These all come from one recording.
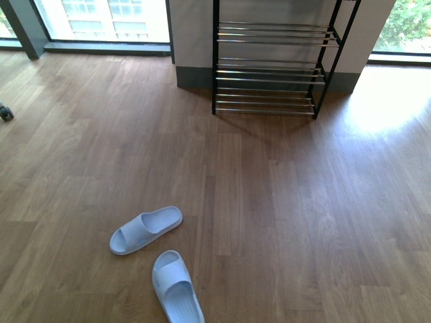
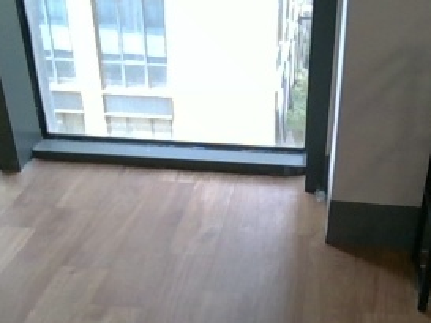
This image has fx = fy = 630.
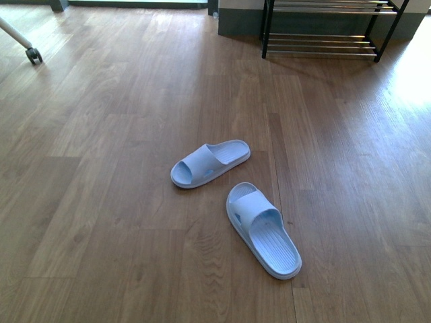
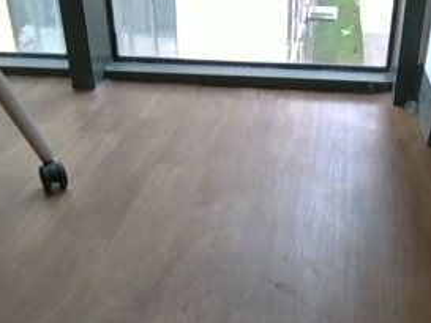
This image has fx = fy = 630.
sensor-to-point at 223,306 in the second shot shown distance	111 centimetres
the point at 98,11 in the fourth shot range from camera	178 centimetres
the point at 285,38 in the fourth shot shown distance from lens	188 centimetres
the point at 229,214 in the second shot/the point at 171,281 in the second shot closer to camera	the point at 171,281 in the second shot
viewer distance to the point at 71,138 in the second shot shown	187 centimetres
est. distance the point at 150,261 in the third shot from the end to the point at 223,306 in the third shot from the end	22 centimetres
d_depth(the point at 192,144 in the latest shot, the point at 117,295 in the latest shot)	48 centimetres
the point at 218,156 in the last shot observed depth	130 centimetres
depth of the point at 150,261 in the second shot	126 centimetres
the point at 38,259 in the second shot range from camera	130 centimetres
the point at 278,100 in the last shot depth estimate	159 centimetres
